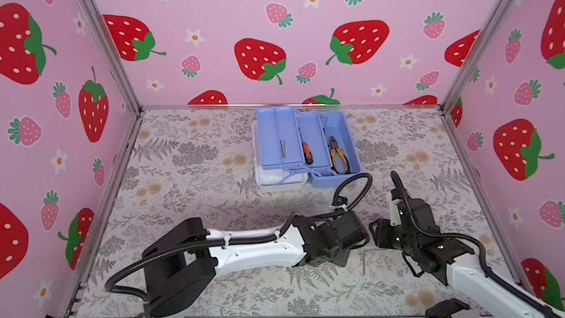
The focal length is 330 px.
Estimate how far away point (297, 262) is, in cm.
58.4
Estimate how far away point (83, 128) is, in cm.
95.4
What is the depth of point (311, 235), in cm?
58.9
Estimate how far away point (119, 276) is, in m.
0.40
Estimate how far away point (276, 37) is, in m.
1.06
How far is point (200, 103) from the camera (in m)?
1.27
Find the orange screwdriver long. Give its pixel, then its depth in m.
(307, 150), 1.002 m
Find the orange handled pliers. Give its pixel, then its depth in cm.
(335, 150), 109.1 cm
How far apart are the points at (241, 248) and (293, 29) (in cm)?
75.4
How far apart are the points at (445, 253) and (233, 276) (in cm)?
51.3
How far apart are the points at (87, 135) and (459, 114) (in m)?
1.27
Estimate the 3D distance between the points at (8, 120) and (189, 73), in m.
0.58
